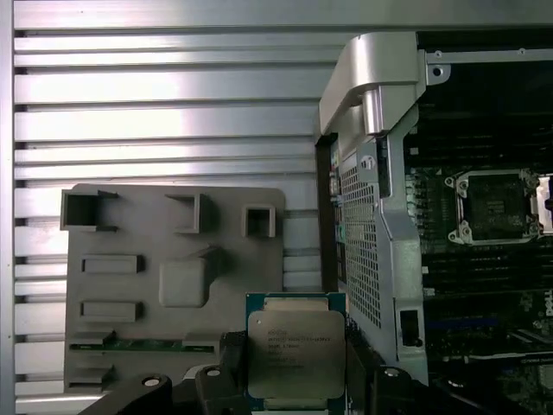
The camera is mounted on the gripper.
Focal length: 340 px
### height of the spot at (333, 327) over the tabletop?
21 cm

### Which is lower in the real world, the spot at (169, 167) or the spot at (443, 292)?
the spot at (169, 167)

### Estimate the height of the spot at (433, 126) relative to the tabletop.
2 cm

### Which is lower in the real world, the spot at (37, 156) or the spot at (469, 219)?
the spot at (37, 156)

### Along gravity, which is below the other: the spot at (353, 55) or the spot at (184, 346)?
the spot at (184, 346)

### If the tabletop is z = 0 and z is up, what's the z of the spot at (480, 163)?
2 cm

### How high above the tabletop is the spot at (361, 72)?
17 cm

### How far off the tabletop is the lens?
36 cm

